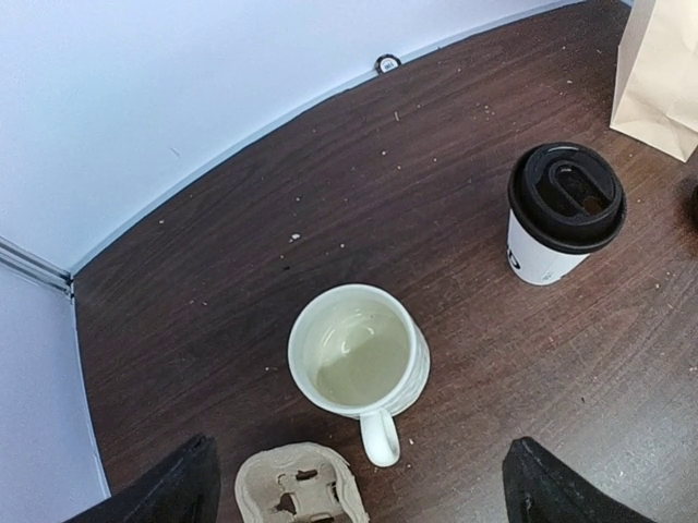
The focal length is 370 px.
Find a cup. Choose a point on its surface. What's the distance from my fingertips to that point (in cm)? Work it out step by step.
Where the fingertips would meet: pixel (362, 462), depth ≈ 9.3 cm
Cup: pixel (357, 348), depth ≈ 32.0 cm
Forward = object depth - fingertip depth = 32.0 - 9.3 = 22.7 cm
Right of the fingertips ≈ -0.2 cm
Down from the fingertips ≈ 1.4 cm
Distance = sqrt(forward^2 + right^2 + down^2) = sqrt(22.7^2 + (-0.2)^2 + 1.4^2) = 22.7 cm
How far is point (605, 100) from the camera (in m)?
0.37
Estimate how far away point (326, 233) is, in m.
0.38
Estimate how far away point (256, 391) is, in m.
0.34
